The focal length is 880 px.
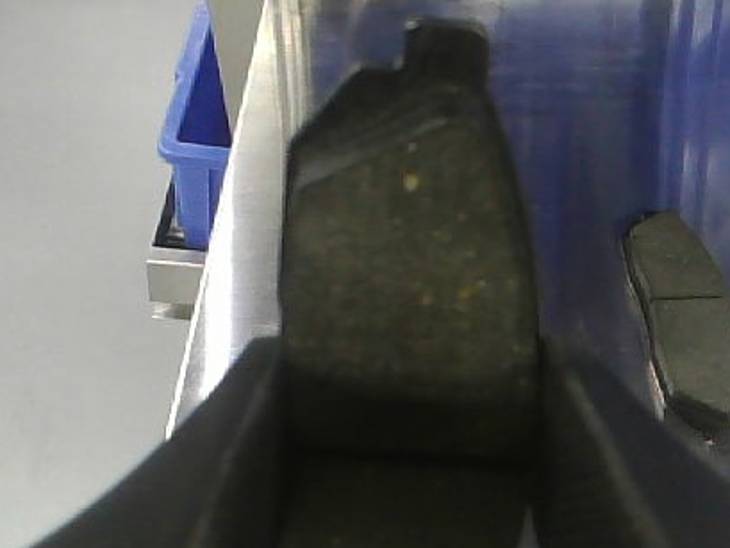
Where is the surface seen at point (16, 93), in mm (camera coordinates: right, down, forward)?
(-623, -325, 1592)

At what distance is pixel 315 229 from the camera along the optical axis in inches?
4.05

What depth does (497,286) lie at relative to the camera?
0.335ft

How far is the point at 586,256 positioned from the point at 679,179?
7.3 centimetres

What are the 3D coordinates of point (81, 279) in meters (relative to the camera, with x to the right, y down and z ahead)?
(-0.419, 0.005, 1.340)

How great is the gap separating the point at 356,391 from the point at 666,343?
28.0cm

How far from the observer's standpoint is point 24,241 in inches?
54.48

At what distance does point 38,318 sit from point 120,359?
14.3cm

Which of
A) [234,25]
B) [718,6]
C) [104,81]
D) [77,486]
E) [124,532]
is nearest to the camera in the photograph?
[124,532]

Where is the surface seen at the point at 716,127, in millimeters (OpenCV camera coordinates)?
(182, -75, 443)

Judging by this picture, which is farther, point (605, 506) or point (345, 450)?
point (345, 450)

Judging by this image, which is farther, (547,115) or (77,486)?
(77,486)

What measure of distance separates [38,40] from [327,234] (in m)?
1.76

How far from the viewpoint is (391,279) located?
0.10 m

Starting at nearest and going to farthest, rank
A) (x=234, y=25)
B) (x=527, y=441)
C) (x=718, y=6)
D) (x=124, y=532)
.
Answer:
(x=124, y=532) < (x=527, y=441) < (x=718, y=6) < (x=234, y=25)

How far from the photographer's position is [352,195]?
10.1cm

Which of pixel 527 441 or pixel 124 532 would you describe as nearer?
pixel 124 532

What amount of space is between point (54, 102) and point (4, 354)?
0.53 m

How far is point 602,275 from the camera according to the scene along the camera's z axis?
0.38m

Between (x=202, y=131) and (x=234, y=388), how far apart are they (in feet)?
2.39

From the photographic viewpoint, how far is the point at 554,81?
1.524ft

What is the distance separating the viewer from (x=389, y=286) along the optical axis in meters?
0.10

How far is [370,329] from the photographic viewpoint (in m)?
0.10
